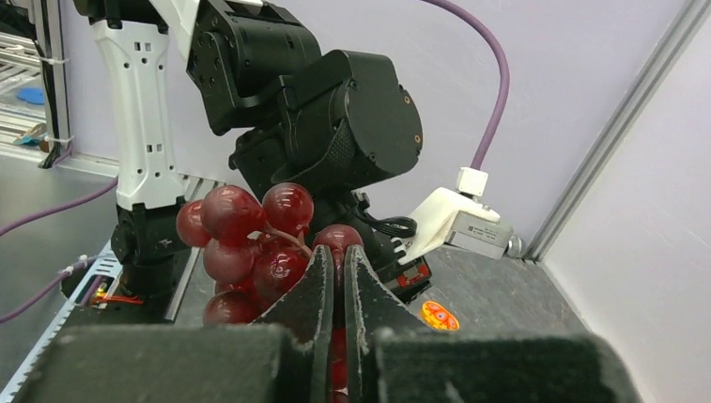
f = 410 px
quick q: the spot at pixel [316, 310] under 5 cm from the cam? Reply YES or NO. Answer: NO
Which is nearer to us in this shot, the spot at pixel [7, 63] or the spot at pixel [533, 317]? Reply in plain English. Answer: The spot at pixel [533, 317], by the look of it.
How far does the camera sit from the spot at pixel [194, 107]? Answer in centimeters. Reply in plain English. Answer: That's 73 cm.
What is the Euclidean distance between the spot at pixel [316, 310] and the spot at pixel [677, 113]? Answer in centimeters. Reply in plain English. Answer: Close to 85 cm.
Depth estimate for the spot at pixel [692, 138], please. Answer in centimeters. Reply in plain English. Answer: It's 67 cm away.
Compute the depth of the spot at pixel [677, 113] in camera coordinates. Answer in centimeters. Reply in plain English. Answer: Estimated at 71 cm.
